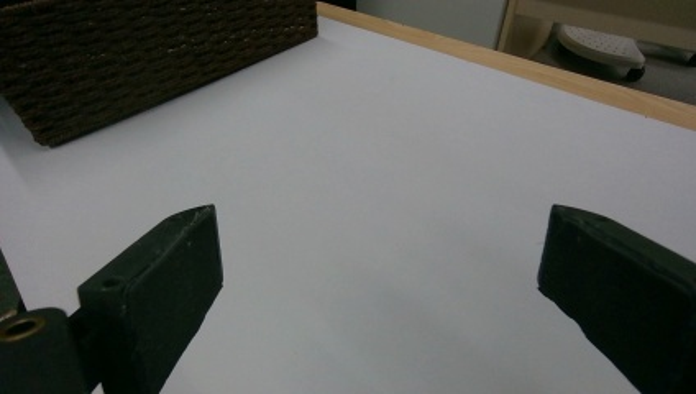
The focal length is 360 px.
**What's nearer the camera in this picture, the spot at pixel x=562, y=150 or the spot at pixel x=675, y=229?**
The spot at pixel x=675, y=229.

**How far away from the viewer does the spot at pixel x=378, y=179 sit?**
30.8cm.

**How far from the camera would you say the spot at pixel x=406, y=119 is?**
37.0cm.

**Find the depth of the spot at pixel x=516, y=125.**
35.3cm.

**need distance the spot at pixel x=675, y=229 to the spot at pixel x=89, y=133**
53.2cm.

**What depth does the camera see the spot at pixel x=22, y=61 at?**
31.2cm.

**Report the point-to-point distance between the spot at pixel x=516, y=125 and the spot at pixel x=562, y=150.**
5.0cm.

